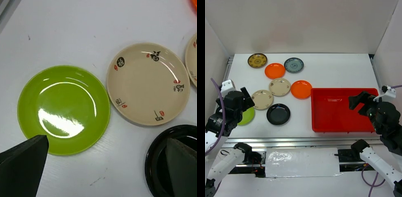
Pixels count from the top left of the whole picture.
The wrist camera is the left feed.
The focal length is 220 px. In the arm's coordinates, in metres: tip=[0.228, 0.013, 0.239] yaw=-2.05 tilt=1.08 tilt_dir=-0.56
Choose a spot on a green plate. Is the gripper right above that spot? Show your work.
Green plate: at (64, 109)
Going straight down, the gripper lands at: (91, 153)
Error right in the picture ≈ -0.047 m
Error up in the picture ≈ 0.074 m
Picture right, in the arm's axes = (cos(yaw), sin(yaw)) = (cos(-2.05), sin(-2.05)) = (-0.461, -0.887)
Picture up, in the arm's axes = (-sin(yaw), cos(yaw)) = (0.887, -0.461)
Move = error right × picture right + error up × picture up = -0.047 × (-0.461, -0.887) + 0.074 × (0.887, -0.461) = (0.087, 0.008) m
New position = tip + move = (0.228, 0.013) + (0.087, 0.008) = (0.315, 0.021) m
Length of the move = √(0.087² + 0.008²) = 0.087 m
Lined up (within 0.02 m)? 0.087 ≥ 0.02, so no
